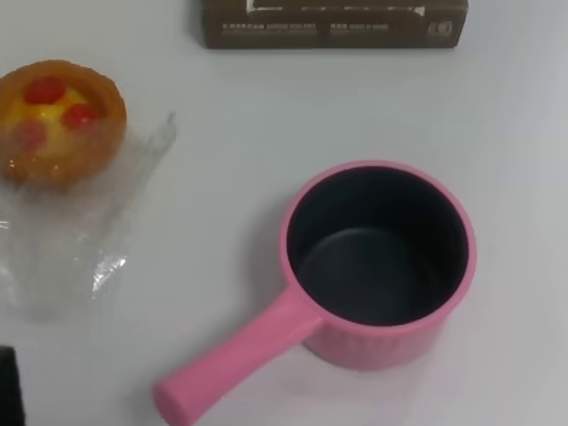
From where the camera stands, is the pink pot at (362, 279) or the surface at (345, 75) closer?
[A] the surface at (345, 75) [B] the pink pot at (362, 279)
[B] the pink pot at (362, 279)
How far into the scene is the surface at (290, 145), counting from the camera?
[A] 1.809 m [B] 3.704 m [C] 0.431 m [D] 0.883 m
[C] 0.431 m
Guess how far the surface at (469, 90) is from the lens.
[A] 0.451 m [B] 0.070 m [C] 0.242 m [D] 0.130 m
[A] 0.451 m
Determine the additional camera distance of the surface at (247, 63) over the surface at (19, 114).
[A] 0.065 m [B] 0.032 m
[A] 0.065 m
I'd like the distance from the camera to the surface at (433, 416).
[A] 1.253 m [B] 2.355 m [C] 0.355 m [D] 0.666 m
[C] 0.355 m
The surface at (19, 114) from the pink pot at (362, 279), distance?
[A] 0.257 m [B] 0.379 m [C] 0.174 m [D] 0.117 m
[C] 0.174 m
